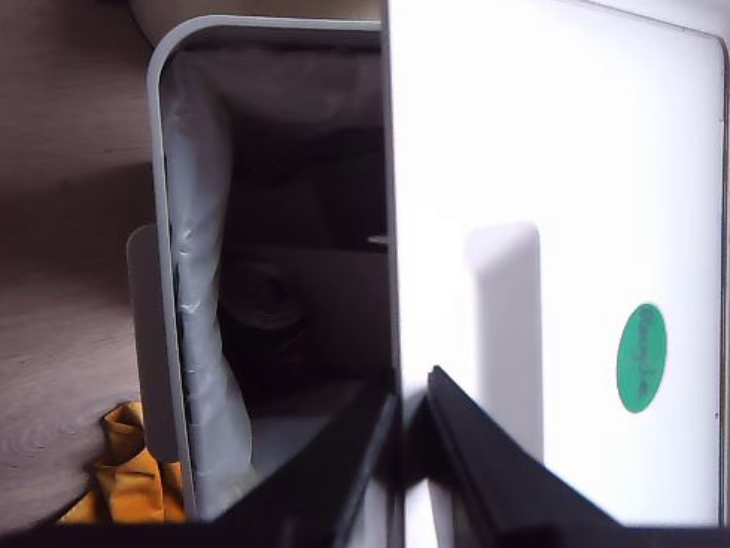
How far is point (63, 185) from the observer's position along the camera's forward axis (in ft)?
2.811

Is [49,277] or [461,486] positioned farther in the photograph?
[49,277]

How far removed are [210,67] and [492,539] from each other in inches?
8.72

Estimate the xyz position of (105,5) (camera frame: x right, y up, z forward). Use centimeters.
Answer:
(-32.1, 33.4, 84.7)

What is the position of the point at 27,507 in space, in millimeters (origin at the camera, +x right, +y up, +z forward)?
(-423, -293, 895)

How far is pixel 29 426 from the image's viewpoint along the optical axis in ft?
2.894

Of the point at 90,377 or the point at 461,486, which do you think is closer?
the point at 461,486

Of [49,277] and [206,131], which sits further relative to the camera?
[49,277]

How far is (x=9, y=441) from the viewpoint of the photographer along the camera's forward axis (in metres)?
0.877

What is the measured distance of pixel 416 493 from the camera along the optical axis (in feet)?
0.400

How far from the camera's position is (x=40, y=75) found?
0.832 m

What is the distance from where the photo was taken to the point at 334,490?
0.086m

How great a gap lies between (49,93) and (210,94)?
0.674 metres

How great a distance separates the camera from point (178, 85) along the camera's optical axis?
24.5 centimetres

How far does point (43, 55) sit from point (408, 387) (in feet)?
2.818

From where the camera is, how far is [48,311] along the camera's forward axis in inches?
34.29

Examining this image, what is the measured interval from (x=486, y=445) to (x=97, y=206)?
0.862 m

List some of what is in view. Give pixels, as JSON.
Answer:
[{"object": "raised lid", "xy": [569, 258]}]
